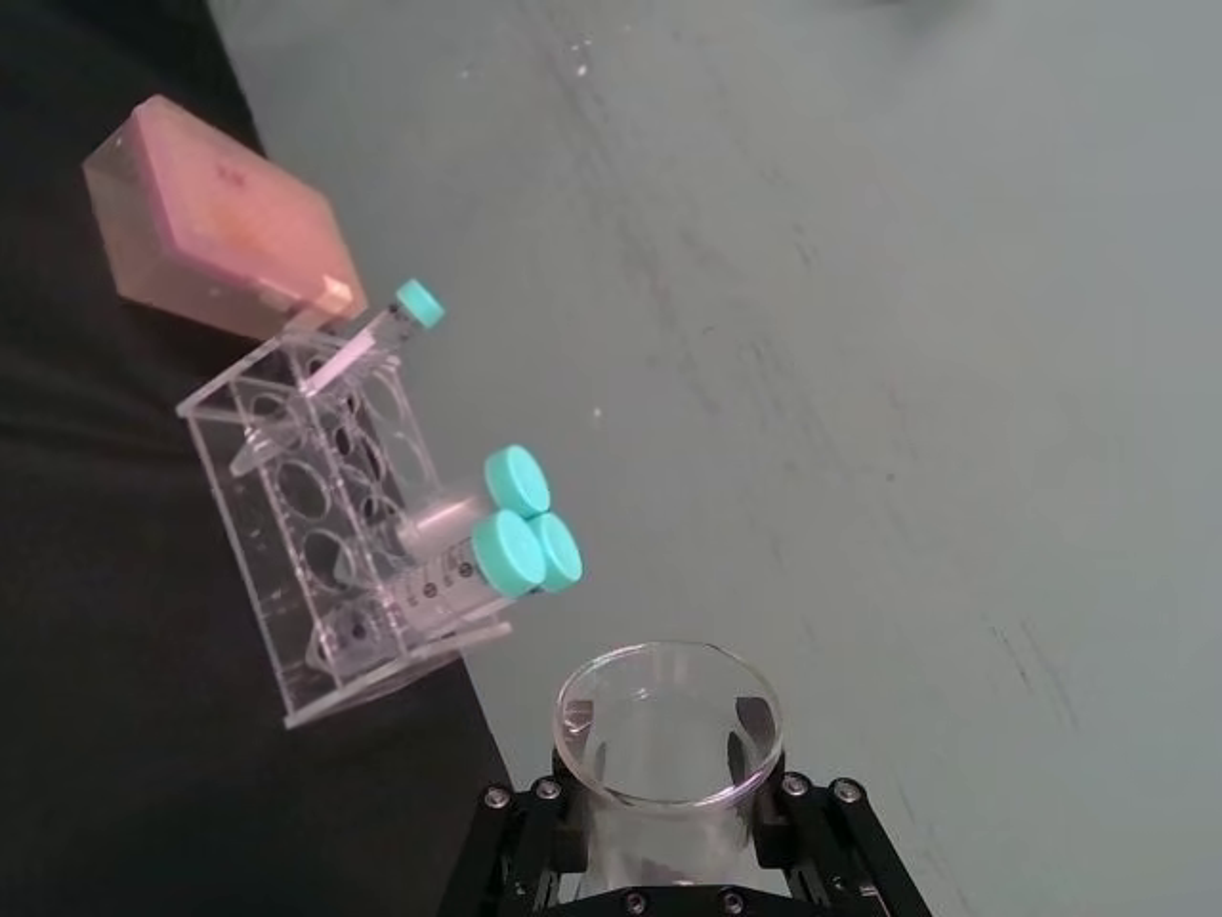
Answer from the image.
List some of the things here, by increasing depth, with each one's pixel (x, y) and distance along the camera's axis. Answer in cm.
1. pink plastic box: [195, 224]; 33.5 cm
2. clear plastic tube rack: [310, 491]; 34.3 cm

